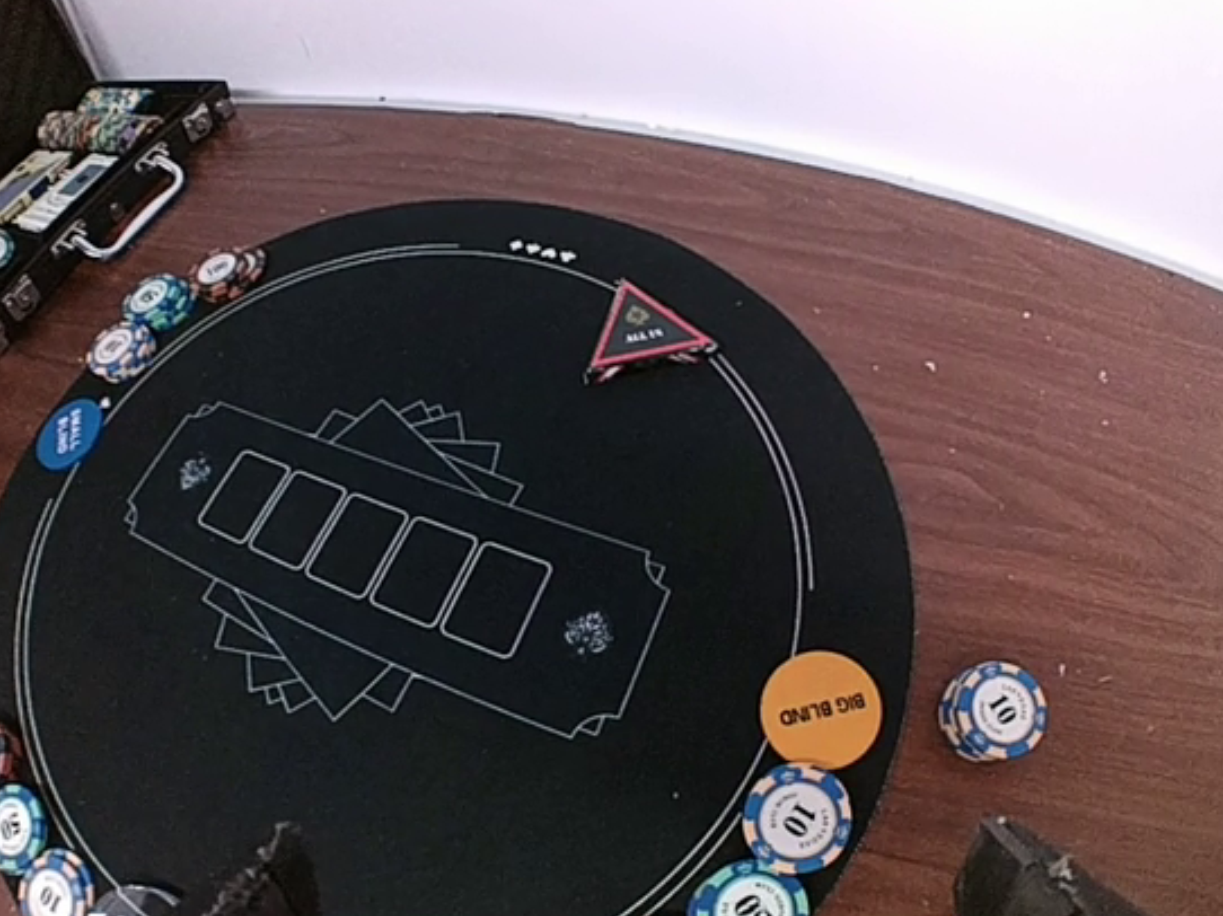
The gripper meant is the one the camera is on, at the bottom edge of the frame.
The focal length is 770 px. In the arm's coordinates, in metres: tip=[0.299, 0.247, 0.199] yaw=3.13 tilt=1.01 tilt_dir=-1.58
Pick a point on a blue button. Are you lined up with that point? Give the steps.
Blue button: pixel (68, 436)
Where the gripper would land, going straight down: (652, 914)
Gap right in the image ≈ -0.332 m
Gap up in the image ≈ 0.215 m
Image right, in the arm's axes = (cos(yaw), sin(yaw)) = (cos(3.13), sin(3.13)) = (-1.000, 0.012)
Image up, in the arm's axes = (-sin(yaw), cos(yaw)) = (-0.012, -1.000)
Move = gap right · image right + gap up · image up = -0.332 · (-1.000, 0.012) + 0.215 · (-0.012, -1.000) = (0.329, -0.219) m
New position = tip + move = (0.299, 0.247) + (0.329, -0.219) = (0.628, 0.028) m
Length of the move = √(0.329² + (-0.219)²) = 0.395 m
Lined up (within 0.02 m)? 0.395 ≥ 0.02, so no
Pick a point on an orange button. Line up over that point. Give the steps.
Orange button: pixel (820, 711)
Where the gripper would land, going straight down: (652, 914)
Gap right in the image ≈ 0.066 m
Gap up in the image ≈ 0.075 m
Image right, in the arm's axes = (cos(yaw), sin(yaw)) = (cos(3.13), sin(3.13)) = (-1.000, 0.012)
Image up, in the arm's axes = (-sin(yaw), cos(yaw)) = (-0.012, -1.000)
Move = gap right · image right + gap up · image up = 0.066 · (-1.000, 0.012) + 0.075 · (-0.012, -1.000) = (-0.067, -0.074) m
New position = tip + move = (0.299, 0.247) + (-0.067, -0.074) = (0.232, 0.173) m
Length of the move = √((-0.067)² + (-0.074)²) = 0.100 m
Lined up before moving (within 0.02 m)? 0.100 ≥ 0.02, so no
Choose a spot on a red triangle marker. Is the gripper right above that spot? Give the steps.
Red triangle marker: pixel (646, 332)
Where the gripper would land, going straight down: (652, 914)
Gap right in the image ≈ 0.002 m
Gap up in the image ≈ 0.264 m
Image right, in the arm's axes = (cos(yaw), sin(yaw)) = (cos(3.13), sin(3.13)) = (-1.000, 0.012)
Image up, in the arm's axes = (-sin(yaw), cos(yaw)) = (-0.012, -1.000)
Move = gap right · image right + gap up · image up = 0.002 · (-1.000, 0.012) + 0.264 · (-0.012, -1.000) = (-0.005, -0.264) m
New position = tip + move = (0.299, 0.247) + (-0.005, -0.264) = (0.294, -0.017) m
Length of the move = √((-0.005)² + (-0.264)²) = 0.264 m
Lined up (within 0.02 m)? 0.264 ≥ 0.02, so no
